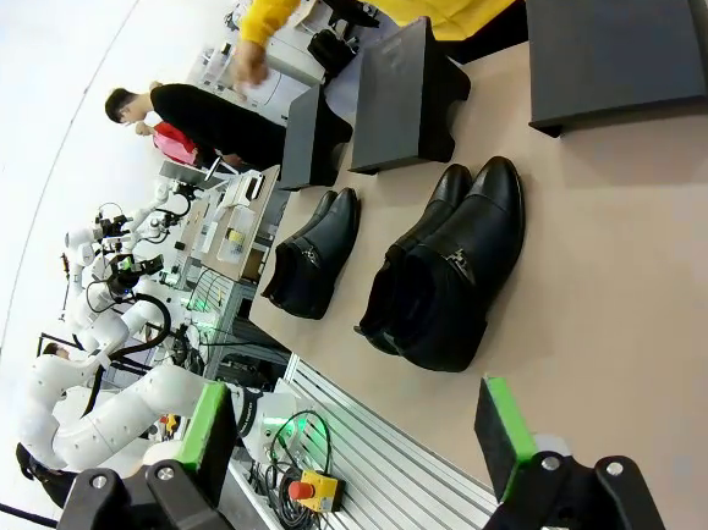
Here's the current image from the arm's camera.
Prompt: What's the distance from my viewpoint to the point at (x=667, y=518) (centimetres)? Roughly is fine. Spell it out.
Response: twenty-four centimetres

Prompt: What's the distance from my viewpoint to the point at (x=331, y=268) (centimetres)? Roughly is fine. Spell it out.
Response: eighty-three centimetres

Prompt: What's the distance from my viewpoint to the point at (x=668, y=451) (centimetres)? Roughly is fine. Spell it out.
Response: twenty-seven centimetres

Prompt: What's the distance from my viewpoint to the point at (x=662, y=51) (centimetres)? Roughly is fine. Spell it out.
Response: thirty centimetres

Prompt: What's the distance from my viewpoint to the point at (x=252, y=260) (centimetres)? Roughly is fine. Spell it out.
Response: one hundred ninety-eight centimetres

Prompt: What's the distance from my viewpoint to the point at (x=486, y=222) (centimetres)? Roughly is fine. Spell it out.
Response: forty-nine centimetres

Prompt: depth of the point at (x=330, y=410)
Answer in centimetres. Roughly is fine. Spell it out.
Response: ninety-eight centimetres

